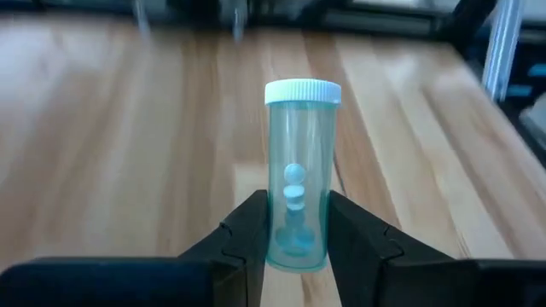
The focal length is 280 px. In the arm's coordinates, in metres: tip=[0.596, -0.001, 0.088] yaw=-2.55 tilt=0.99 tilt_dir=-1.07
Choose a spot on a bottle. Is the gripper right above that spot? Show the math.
Bottle: at (302, 99)
Spot straight below the gripper: (300, 203)
Error right in the picture ≈ -0.007 m
Error up in the picture ≈ 0.017 m
Picture right, in the arm's axes = (cos(yaw), sin(yaw)) = (cos(-2.55), sin(-2.55)) = (-0.830, -0.558)
Picture up, in the arm's axes = (-sin(yaw), cos(yaw)) = (0.558, -0.830)
Move = error right × picture right + error up × picture up = -0.007 × (-0.830, -0.558) + 0.017 × (0.558, -0.830) = (0.015, -0.010) m
Target = tip + move = (0.596, -0.001) + (0.015, -0.010) = (0.611, -0.011) m
Length of the move = √(0.015² + (-0.010)²) = 0.018 m
Lined up (within 0.02 m)? 0.018 < 0.02, so yes
